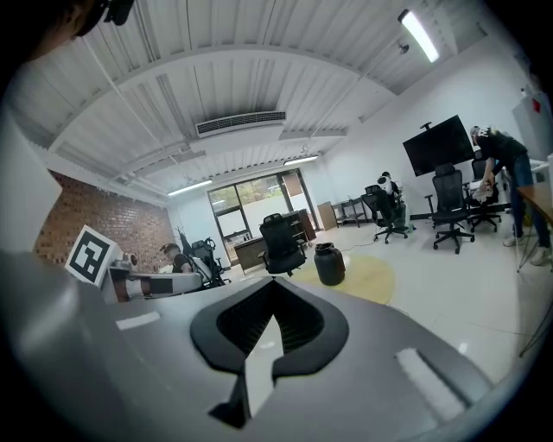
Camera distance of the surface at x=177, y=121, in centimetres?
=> 140.7
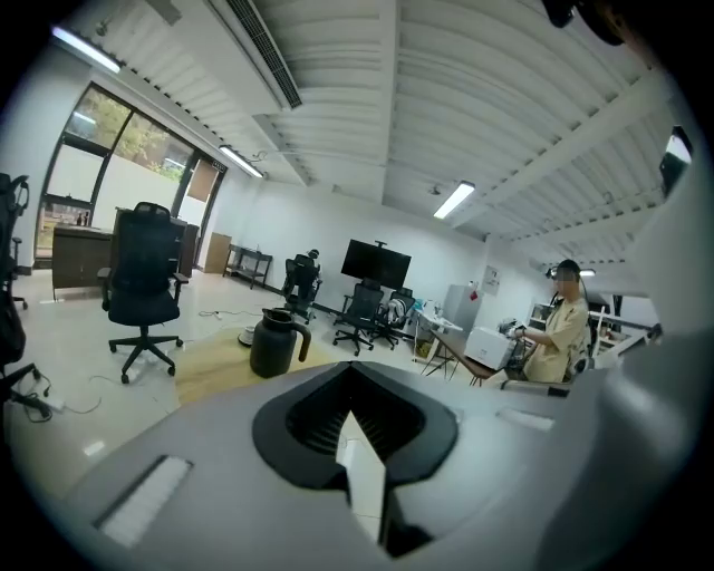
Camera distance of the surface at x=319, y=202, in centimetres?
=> 371.2
